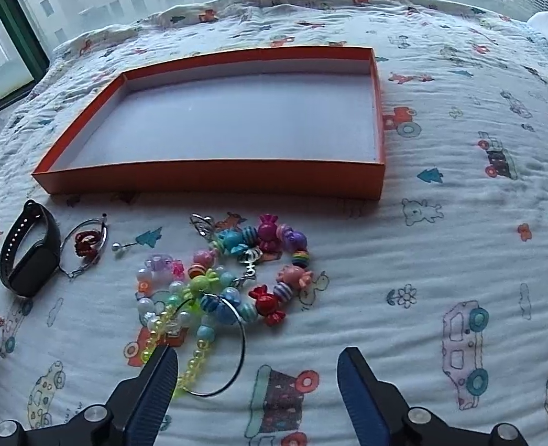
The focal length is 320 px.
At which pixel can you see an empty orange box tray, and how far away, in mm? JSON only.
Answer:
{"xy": [200, 180], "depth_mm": 212}

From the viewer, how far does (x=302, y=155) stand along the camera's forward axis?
0.758 ft

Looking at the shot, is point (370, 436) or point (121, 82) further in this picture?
point (121, 82)

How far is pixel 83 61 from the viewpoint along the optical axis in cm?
53.3

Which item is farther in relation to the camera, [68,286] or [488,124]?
[488,124]

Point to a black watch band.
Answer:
[30, 264]

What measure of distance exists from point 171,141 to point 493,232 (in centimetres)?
26.0

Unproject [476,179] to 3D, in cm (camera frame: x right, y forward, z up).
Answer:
(14.4, 19.7, 3.5)

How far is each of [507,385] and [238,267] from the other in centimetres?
16.0

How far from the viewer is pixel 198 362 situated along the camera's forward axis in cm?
14.3

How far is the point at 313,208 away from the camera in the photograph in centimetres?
19.8

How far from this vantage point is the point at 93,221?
225 mm

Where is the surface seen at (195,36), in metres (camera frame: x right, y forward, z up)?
(-0.124, 0.464, 0.315)

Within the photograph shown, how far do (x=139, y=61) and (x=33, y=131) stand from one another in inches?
7.92

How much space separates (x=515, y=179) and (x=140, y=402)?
0.867 ft

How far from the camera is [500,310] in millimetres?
137

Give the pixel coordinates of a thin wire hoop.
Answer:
[243, 349]

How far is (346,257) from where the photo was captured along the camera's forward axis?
173 millimetres

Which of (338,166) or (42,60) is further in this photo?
(42,60)

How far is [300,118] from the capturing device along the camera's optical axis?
261mm
